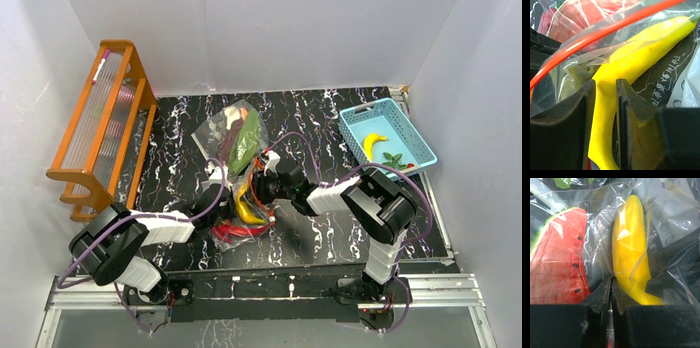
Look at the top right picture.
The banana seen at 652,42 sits 5.0 cm from the gripper's fingertips.
